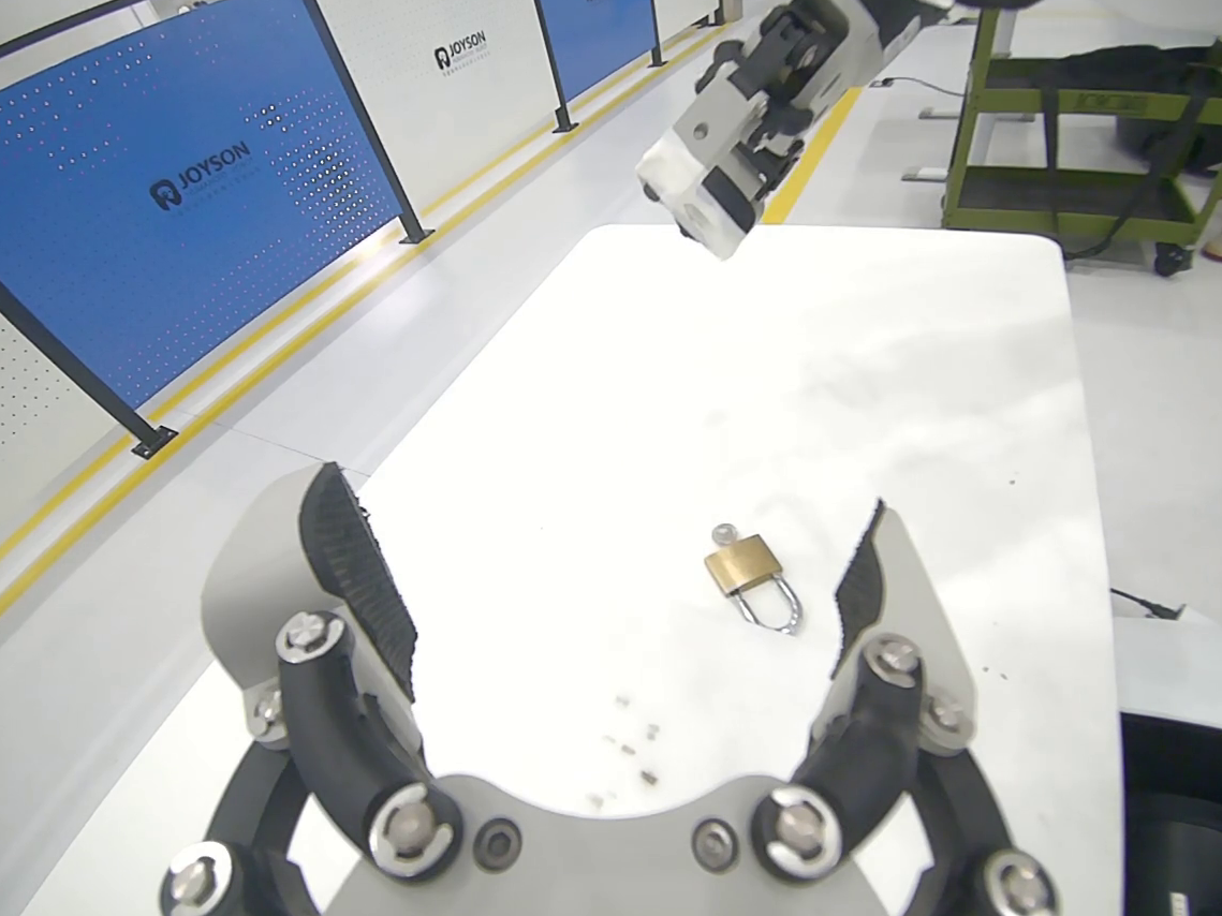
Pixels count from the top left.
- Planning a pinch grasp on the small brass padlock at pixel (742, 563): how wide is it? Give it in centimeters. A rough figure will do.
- Best guess: 4 centimeters.
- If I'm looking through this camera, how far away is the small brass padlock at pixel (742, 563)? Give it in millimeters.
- Roughly 361 millimeters.
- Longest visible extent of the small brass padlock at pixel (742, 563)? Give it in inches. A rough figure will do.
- Roughly 4 inches at its longest.
